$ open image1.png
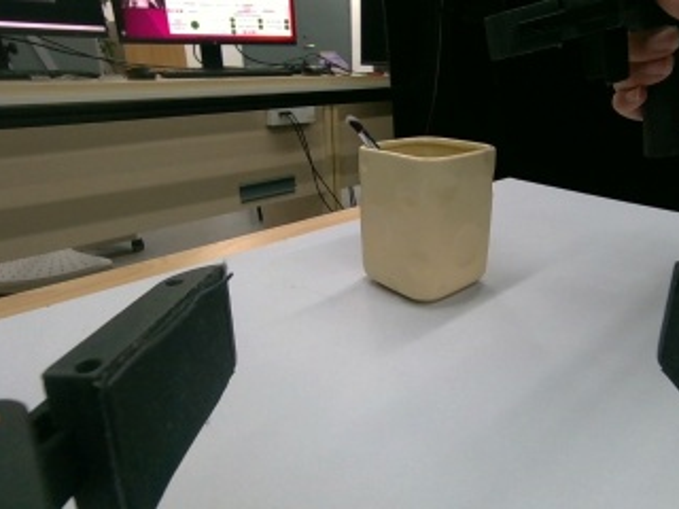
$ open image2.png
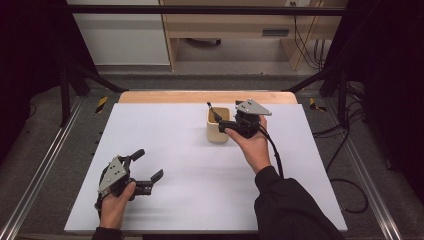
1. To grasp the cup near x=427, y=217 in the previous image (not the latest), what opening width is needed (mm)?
97 mm
